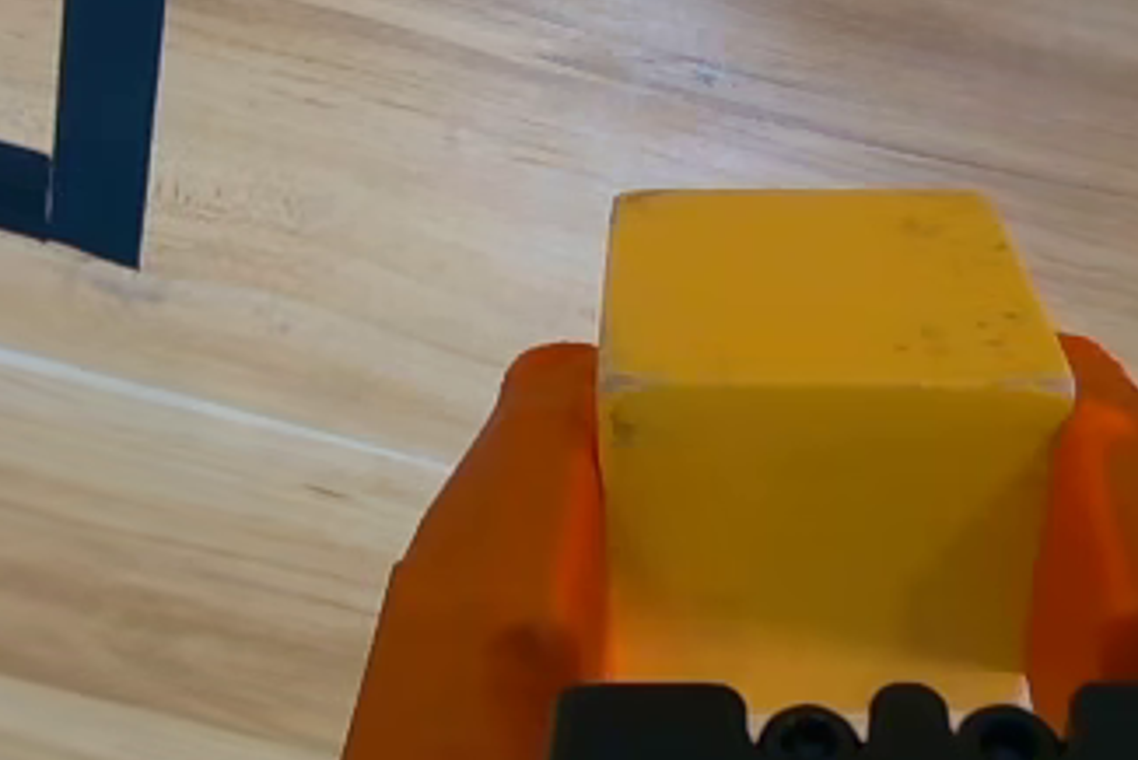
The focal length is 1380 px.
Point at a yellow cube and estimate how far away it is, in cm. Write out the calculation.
Location: (835, 376)
Endpoints: (604, 450), (1048, 450)
Size in the image = 1048 - 604 = 444 px
Real size ~ 4.0 cm
Depth = focal length * real size / size in the image = 1380 * 4.0 / 444 = 12.4 cm
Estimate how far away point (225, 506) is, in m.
0.311
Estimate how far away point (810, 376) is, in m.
0.121
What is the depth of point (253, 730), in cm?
33.8
